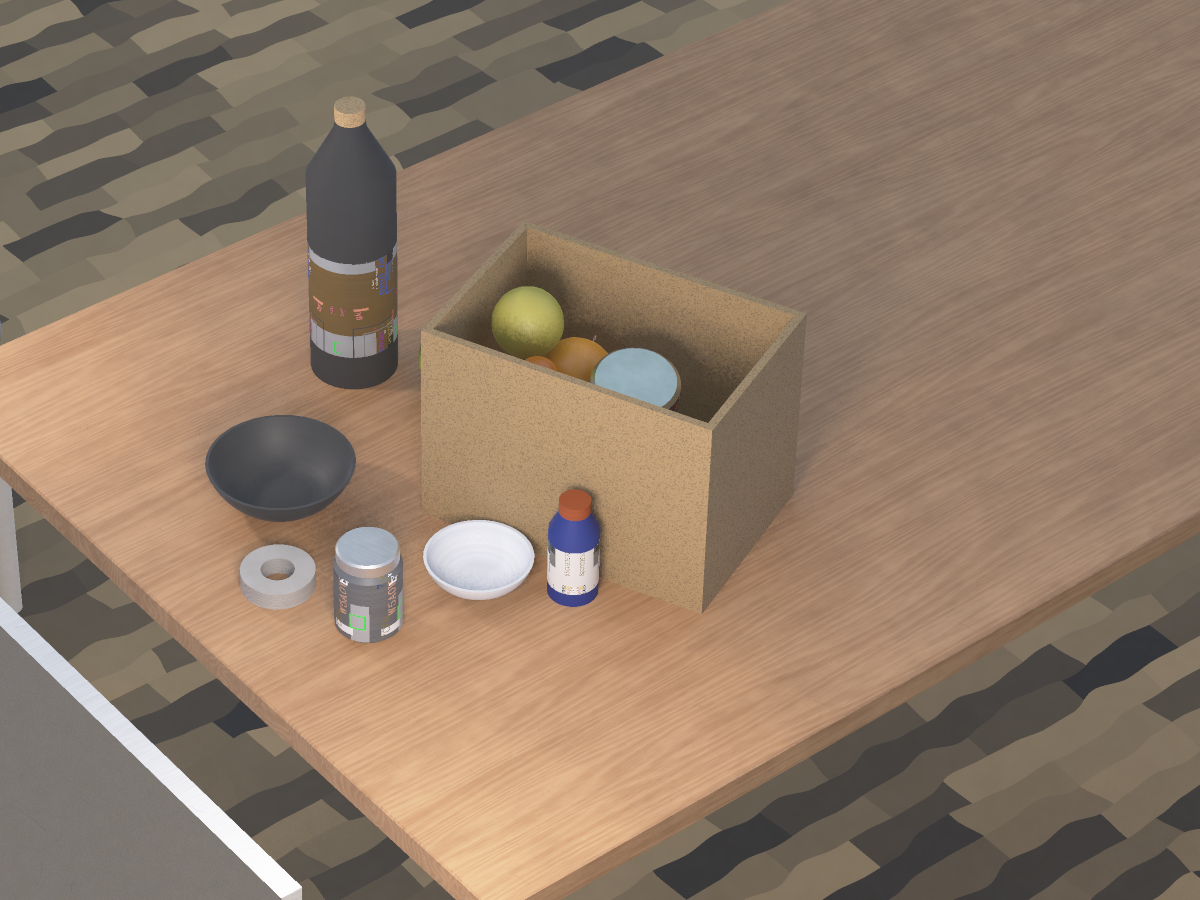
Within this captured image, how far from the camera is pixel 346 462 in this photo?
3654 mm

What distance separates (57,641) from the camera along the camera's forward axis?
489.0 cm

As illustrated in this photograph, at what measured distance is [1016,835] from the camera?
4.662 meters

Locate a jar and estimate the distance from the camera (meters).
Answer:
[368,585], 3.451 meters

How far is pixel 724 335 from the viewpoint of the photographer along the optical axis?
3600 mm

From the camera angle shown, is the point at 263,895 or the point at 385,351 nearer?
the point at 263,895

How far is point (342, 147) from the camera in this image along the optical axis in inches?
143.28

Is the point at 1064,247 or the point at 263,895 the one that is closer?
the point at 263,895

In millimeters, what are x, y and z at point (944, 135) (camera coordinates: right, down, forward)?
(378, -345, 4170)

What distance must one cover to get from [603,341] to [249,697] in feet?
1.671

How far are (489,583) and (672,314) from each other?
0.311 meters

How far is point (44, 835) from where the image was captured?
132.52 inches

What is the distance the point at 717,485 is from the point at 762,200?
67.1 centimetres

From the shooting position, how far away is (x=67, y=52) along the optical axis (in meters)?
5.952

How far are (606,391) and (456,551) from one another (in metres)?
0.251

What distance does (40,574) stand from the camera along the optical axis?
196.48 inches

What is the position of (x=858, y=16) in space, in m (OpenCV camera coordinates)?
(0.296, -0.496, 4.353)

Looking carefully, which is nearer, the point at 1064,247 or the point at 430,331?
the point at 430,331
